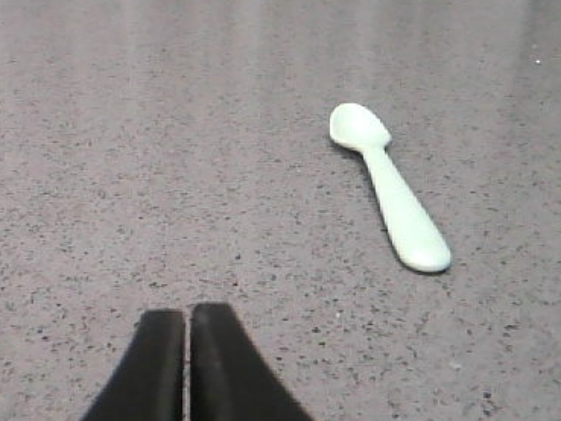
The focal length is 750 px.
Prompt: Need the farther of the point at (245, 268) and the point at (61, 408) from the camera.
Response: the point at (245, 268)

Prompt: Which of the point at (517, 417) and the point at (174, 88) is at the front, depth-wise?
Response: the point at (517, 417)

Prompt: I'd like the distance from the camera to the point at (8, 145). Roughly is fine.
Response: 417 millimetres

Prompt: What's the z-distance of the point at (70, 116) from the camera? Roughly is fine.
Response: 457 millimetres

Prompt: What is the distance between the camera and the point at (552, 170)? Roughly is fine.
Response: 422 millimetres

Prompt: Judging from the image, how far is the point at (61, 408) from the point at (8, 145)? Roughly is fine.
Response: 215 millimetres

